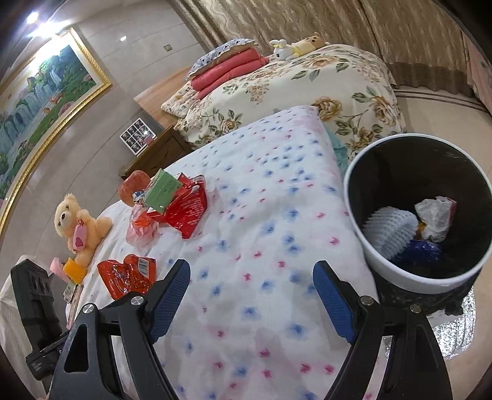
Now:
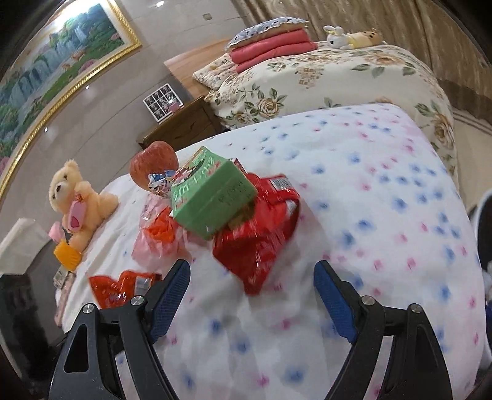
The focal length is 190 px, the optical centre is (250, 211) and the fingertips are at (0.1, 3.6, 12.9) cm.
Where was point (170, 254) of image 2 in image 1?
[148, 233]
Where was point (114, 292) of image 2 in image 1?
[122, 269]
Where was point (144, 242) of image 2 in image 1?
[132, 229]
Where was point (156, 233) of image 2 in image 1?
[139, 223]
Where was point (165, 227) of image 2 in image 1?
[144, 220]
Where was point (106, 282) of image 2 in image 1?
[113, 264]
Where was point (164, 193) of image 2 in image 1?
[143, 203]
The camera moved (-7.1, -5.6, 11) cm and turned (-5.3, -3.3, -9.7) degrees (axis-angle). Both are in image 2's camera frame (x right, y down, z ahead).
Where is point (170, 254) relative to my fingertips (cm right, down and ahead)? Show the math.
In image 1: (148, 233)
Lens distortion: noticeable, but triangulation still works here
Corrected for the turn = (148, 233) rotated by (5.3, 3.3, 9.7) degrees = (161, 199)
Shift in y = 199 - 254 = -55 px
Pixels from centre = 199 - 211 = -12 px
Depth = (focal length × move down - pixels from centre × move ahead) / shift = (190 × (-5.6) - (-12) × 11) / (-55) = (-1064 - (-132)) / (-55) = -932 / (-55) = 16.9 cm
Right of the camera ≈ -7.7 cm
Down from the camera ≈ 4.2 cm
Offset = (right, down, depth) - fingertips = (-7.7, 4.2, 16.9) - (0.1, 3.6, 12.9) = (-7.8, 0.6, 4.0) cm
Between the fingers? no
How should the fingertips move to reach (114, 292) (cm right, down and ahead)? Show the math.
In image 1: (122, 269)
Lens distortion: too large to triangulate
Depth ≈ 13.0 cm
Right of the camera ≈ -12.5 cm
Down from the camera ≈ 7.5 cm
Offset = (right, down, depth) - fingertips = (-12.5, 7.5, 13.0) - (0.1, 3.6, 12.9) = (-12.6, 3.9, 0.1) cm
Between the fingers? no
